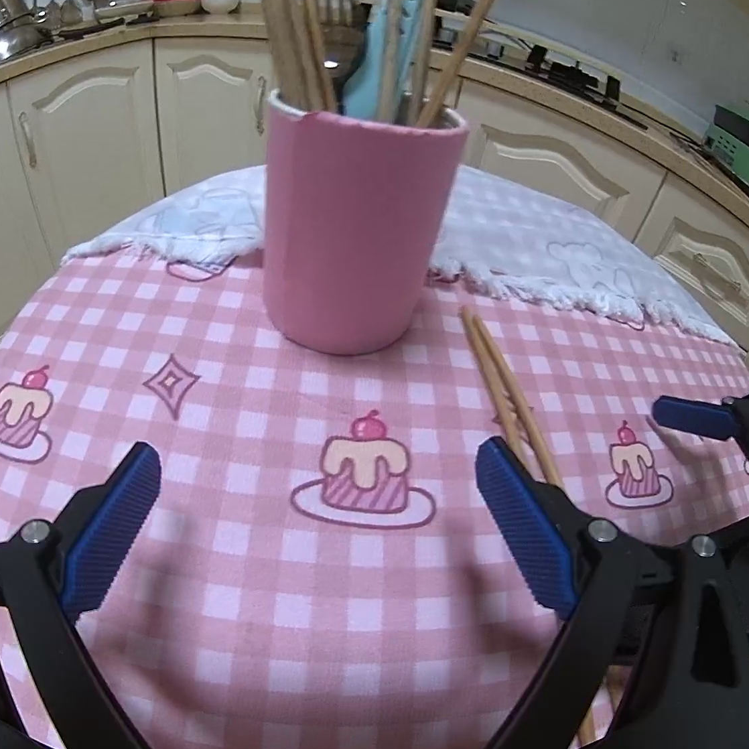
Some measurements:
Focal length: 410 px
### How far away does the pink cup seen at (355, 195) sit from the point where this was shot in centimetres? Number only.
13.8

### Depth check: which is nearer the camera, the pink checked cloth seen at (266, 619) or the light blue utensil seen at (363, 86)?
pink checked cloth

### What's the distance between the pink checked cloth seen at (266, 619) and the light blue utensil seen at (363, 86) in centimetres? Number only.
22.1

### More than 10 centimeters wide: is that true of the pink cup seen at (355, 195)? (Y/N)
N.

